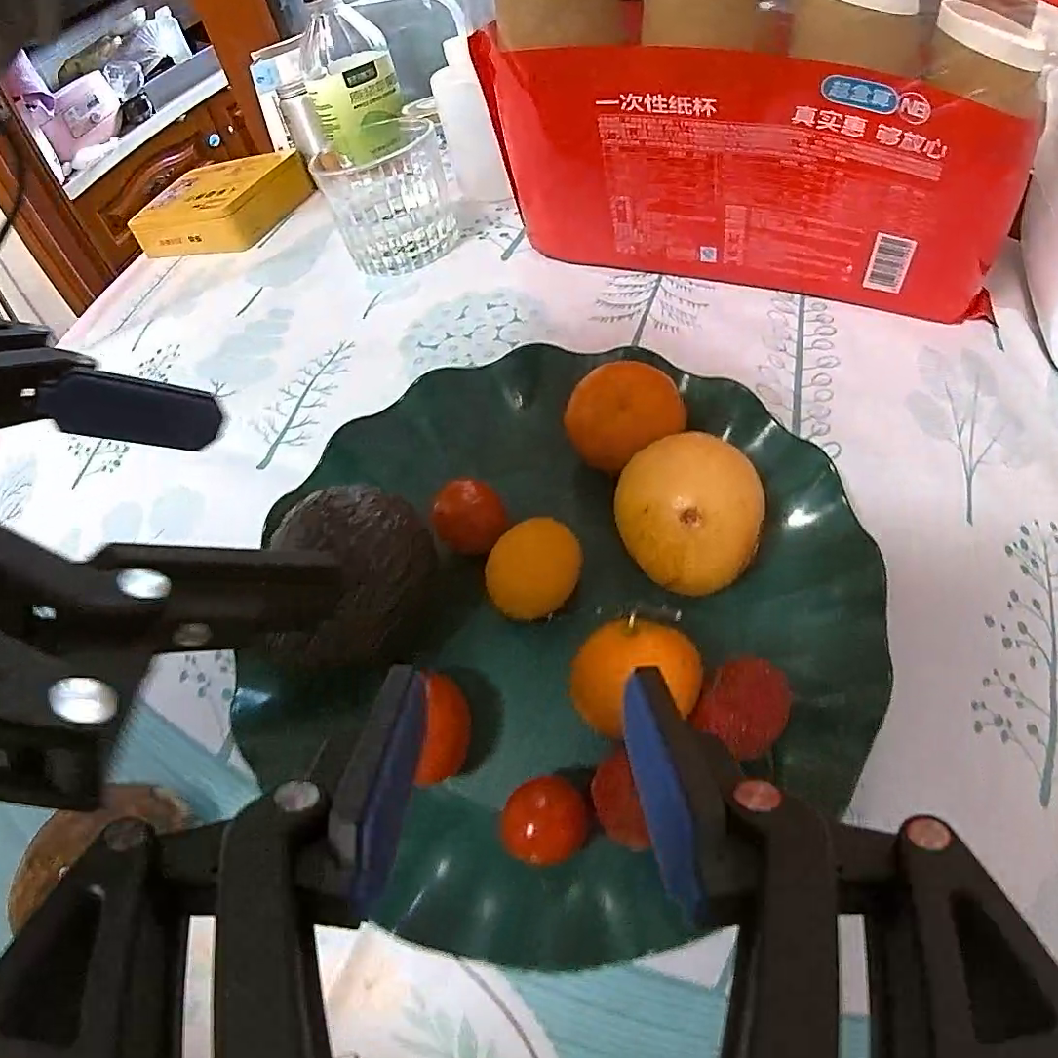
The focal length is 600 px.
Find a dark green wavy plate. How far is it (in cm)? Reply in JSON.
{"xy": [805, 606], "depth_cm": 19.5}
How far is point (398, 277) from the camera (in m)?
0.362
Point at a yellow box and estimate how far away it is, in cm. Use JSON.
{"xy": [220, 205], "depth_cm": 39.9}
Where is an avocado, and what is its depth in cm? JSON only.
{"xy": [372, 530], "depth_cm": 18.8}
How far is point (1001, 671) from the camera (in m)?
0.177
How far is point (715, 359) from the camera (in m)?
0.280
